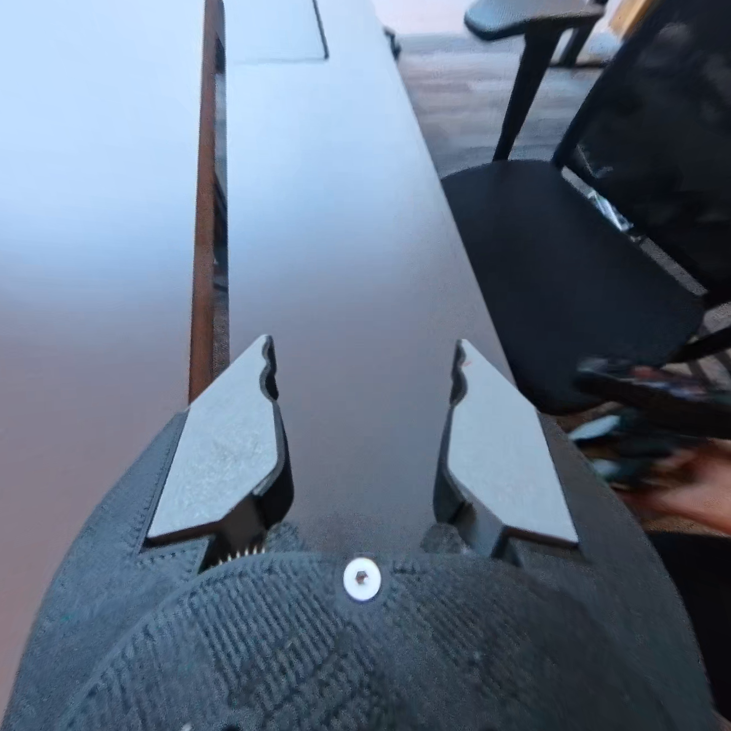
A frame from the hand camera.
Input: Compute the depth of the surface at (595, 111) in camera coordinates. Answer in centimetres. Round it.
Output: 61 centimetres
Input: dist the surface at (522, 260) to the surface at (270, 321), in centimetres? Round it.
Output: 55 centimetres
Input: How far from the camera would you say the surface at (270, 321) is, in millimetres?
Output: 183 millimetres
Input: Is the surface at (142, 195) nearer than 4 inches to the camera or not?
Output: no
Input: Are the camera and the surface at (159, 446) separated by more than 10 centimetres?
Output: no
